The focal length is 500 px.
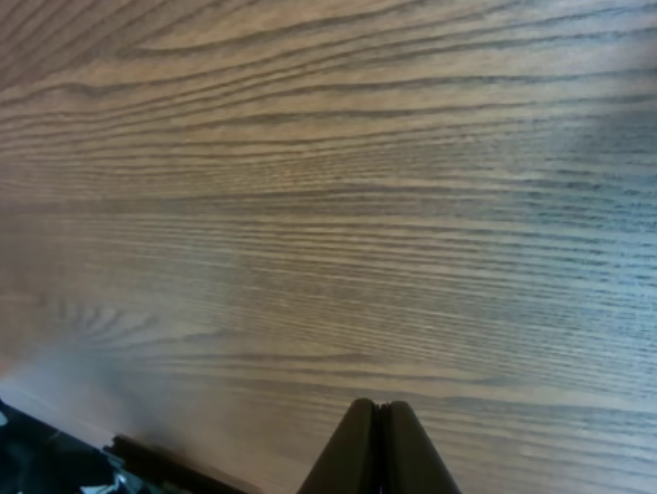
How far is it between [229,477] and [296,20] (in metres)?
0.412

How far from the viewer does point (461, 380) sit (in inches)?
8.72

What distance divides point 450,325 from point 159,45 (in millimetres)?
172

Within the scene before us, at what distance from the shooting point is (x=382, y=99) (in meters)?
0.171

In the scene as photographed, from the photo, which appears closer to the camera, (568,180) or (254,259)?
(568,180)

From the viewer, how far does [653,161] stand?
131 mm

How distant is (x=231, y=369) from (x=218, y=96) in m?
0.194

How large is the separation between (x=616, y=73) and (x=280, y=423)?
11.62 inches

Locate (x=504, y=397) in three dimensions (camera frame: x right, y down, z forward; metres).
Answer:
(0.077, 0.065, 0.212)

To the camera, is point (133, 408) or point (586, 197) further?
point (133, 408)

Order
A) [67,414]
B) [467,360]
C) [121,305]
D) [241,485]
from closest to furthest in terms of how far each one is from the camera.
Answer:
1. [467,360]
2. [121,305]
3. [241,485]
4. [67,414]

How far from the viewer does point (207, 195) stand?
25.7 cm

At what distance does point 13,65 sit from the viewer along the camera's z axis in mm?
296

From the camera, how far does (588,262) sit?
15.8cm

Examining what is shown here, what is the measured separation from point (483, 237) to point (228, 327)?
19.0 cm

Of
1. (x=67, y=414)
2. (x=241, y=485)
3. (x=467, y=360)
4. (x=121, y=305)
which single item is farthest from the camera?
(x=67, y=414)

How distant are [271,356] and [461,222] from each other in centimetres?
16.8

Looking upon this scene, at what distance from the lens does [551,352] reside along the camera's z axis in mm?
185

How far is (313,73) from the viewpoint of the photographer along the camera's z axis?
182 millimetres

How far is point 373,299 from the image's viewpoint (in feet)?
0.746

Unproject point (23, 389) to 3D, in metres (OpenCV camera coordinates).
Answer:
(-0.412, 0.194, 0.726)

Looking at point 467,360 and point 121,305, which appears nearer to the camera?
point 467,360

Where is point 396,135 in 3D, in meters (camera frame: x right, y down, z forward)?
(0.024, -0.039, 0.176)
